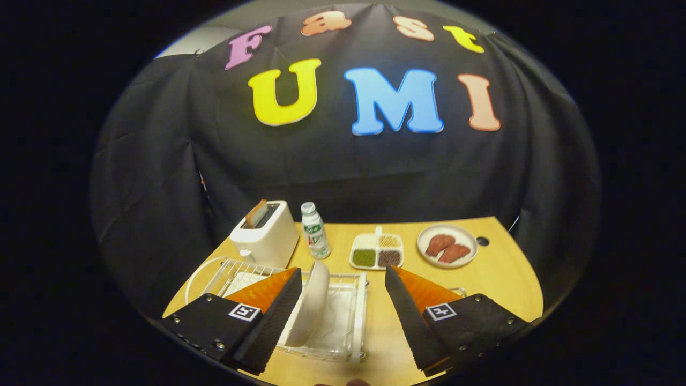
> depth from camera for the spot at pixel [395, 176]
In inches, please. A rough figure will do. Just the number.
24
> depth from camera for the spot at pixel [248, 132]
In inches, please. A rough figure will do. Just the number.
22
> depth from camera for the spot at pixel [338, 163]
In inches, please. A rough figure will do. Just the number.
24
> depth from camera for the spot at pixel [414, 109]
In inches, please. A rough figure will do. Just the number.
20
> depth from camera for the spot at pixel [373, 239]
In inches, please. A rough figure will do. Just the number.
21
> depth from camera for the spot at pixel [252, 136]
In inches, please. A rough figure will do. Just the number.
23
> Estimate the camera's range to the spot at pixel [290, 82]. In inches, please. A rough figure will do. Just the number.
19
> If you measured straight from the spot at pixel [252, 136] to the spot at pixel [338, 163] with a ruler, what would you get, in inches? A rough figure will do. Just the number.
15
